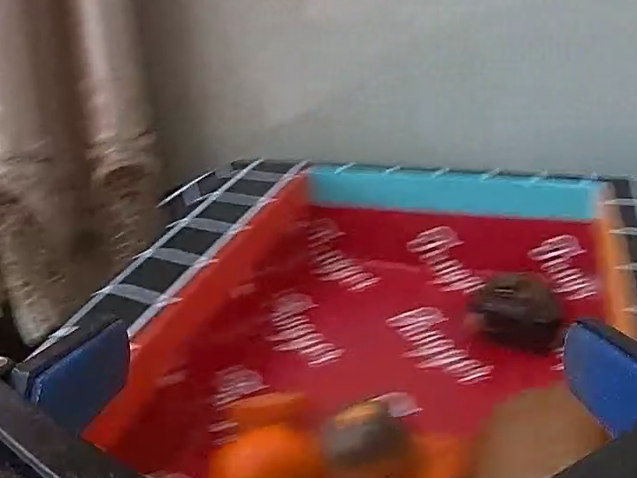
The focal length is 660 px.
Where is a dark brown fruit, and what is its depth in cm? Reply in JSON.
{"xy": [515, 309], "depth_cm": 28.9}
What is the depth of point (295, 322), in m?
0.33
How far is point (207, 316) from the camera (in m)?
0.27
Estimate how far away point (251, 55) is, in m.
0.60
